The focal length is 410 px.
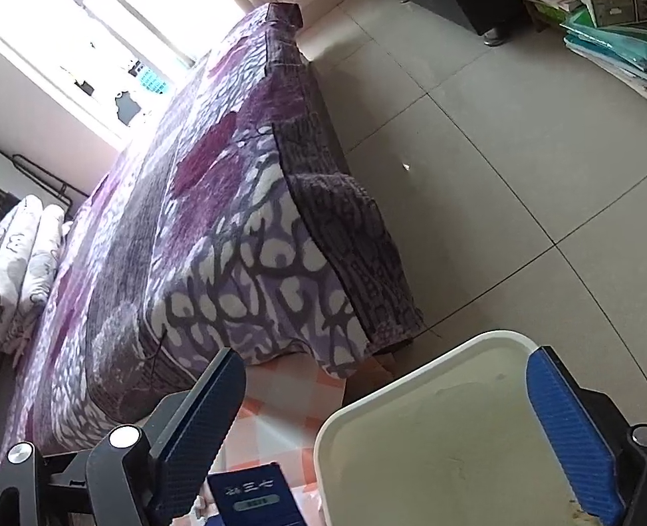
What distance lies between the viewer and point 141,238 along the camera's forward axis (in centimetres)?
72.1

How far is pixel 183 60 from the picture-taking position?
2.163 m

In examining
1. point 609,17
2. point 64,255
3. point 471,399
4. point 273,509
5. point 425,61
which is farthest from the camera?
point 64,255

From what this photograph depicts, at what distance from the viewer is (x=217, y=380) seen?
0.348 ft

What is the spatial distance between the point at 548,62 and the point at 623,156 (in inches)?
13.57

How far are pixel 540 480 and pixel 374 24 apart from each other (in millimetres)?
1620

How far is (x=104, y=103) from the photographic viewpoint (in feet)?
7.863

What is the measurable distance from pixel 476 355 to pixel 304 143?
40.2 centimetres

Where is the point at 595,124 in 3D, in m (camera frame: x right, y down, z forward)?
(0.482, -0.252, 0.589)

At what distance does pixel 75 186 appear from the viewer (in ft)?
8.117

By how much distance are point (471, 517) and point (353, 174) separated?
800 millimetres

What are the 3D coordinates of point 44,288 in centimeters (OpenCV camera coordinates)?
(-128.2, 12.5, 154.8)

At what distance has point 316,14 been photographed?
1.979 meters

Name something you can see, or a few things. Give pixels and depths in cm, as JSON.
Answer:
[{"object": "white bin", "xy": [362, 411], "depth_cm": 35.0}]

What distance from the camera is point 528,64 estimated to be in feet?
2.538

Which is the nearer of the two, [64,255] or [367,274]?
[367,274]

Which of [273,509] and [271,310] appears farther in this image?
[271,310]

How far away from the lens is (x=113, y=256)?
796 millimetres
